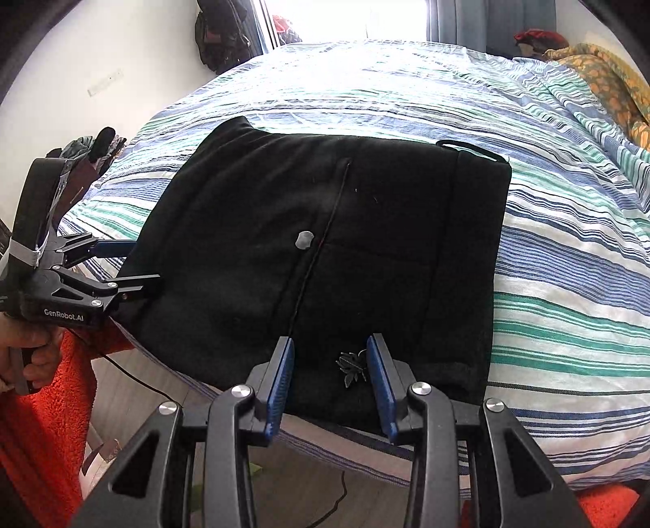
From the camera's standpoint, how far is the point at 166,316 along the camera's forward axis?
148 mm

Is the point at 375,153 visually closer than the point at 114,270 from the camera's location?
Yes

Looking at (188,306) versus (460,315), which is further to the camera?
(188,306)

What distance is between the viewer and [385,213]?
5.32 inches

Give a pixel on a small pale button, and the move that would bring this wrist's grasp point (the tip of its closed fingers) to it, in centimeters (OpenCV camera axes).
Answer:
(305, 240), offset (-1.5, -5.9, 1.4)

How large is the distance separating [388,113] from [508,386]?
38.7 centimetres

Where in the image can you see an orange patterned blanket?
[601, 77]

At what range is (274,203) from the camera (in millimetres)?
163

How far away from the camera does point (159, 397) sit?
0.62m

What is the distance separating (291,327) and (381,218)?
77 millimetres

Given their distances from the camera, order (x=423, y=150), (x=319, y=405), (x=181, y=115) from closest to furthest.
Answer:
(x=319, y=405), (x=423, y=150), (x=181, y=115)

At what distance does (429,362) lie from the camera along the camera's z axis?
0.12 m

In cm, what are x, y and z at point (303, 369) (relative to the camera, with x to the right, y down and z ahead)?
(-1.3, 4.6, 12.0)

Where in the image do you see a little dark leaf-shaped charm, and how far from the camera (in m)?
(351, 365), 0.116 m

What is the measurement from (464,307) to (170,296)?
0.20 metres

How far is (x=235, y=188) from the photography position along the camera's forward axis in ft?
0.60

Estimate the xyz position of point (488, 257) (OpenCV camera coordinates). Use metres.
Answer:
(0.093, -0.013, 0.124)

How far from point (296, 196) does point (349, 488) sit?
2.008ft

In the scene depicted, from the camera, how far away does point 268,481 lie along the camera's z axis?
45.7cm

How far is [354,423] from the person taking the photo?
10.6cm
